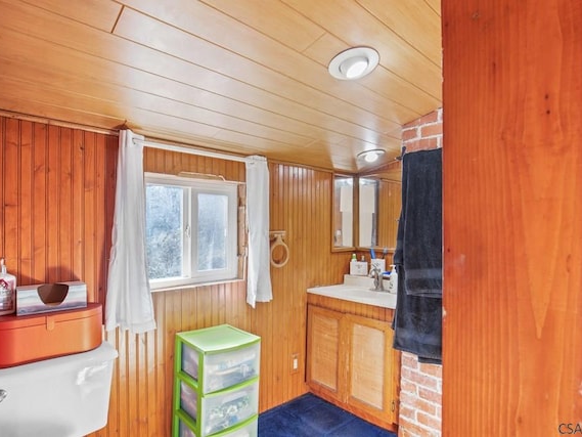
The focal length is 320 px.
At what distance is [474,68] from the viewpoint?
1.32 ft

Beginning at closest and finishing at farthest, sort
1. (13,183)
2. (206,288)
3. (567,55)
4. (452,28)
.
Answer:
(567,55), (452,28), (13,183), (206,288)

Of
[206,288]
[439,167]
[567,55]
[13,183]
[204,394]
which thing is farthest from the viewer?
[206,288]

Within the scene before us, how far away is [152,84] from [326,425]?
234 cm

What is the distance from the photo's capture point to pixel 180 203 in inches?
82.5

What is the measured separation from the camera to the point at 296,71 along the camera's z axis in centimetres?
115

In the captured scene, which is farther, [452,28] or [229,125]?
[229,125]

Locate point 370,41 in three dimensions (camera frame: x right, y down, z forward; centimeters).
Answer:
(25, -55, 100)

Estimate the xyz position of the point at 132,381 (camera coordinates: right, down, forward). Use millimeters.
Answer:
(-881, 906, 1825)

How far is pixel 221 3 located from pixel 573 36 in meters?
0.77

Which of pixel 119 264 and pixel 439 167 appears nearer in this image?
pixel 439 167

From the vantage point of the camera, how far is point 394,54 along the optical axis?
108cm

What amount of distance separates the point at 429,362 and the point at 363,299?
0.95m

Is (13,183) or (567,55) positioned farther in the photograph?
(13,183)

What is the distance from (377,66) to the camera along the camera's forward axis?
44.8 inches

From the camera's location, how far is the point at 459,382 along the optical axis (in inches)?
16.1

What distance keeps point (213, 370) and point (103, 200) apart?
1.10 m

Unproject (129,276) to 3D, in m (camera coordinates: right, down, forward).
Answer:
(-0.86, 0.31, 1.74)

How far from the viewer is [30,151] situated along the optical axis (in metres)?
1.54

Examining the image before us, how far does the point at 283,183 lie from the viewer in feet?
8.30

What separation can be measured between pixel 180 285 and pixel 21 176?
0.98 meters

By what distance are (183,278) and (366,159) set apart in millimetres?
1500

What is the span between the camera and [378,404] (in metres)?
2.15
